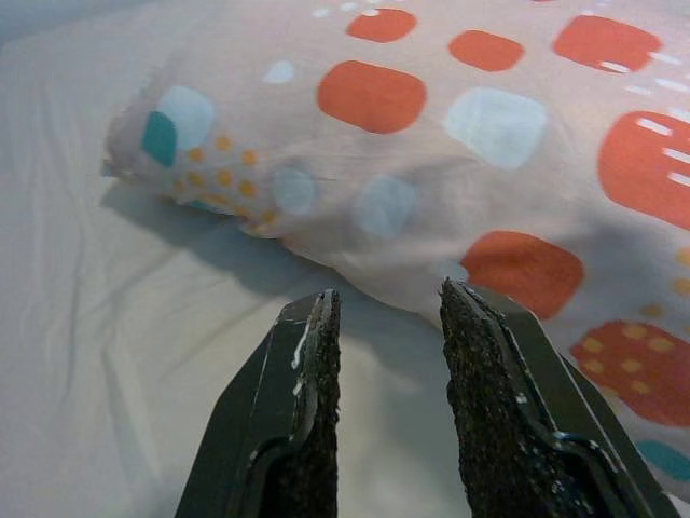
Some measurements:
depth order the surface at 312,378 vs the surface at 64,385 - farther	The surface at 64,385
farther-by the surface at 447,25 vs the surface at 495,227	5.1 cm
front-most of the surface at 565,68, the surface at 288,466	The surface at 288,466
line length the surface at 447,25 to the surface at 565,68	8.4 cm
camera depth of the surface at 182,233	44.3 cm
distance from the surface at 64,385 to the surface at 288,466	39.4 cm
